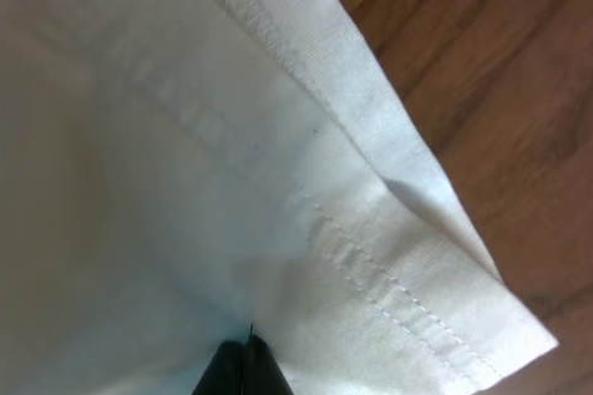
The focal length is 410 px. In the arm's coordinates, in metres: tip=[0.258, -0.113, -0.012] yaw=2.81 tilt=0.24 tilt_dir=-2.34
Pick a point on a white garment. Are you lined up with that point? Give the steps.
White garment: pixel (138, 187)
Where the gripper would land: (238, 357)
Gap right in the image ≈ -0.021 m
Gap up in the image ≈ 0.042 m
Image right, in the arm's axes = (cos(yaw), sin(yaw)) = (cos(2.81), sin(2.81)) = (-0.946, 0.326)
Image up, in the arm's axes = (-sin(yaw), cos(yaw)) = (-0.326, -0.946)
Move = gap right × image right + gap up × image up = -0.021 × (-0.946, 0.326) + 0.042 × (-0.326, -0.946) = (0.006, -0.047) m
Goal = tip + move = (0.258, -0.113) + (0.006, -0.047) = (0.264, -0.160) m
Distance to move = √(0.006² + (-0.047)²) = 0.047 m
Lined up (within 0.02 m)? 0.047 ≥ 0.02, so no
